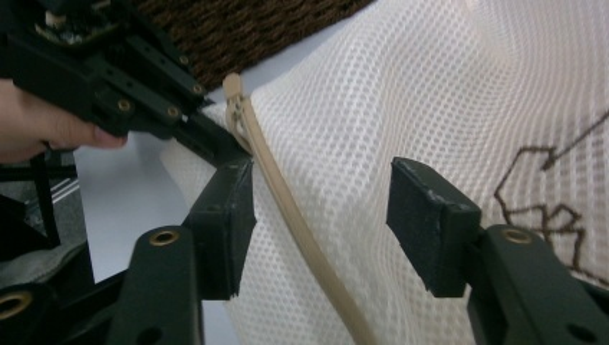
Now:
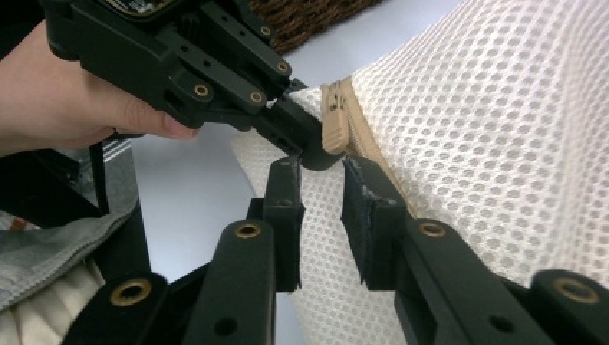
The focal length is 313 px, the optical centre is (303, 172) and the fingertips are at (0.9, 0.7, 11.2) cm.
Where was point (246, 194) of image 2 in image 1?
[179, 205]
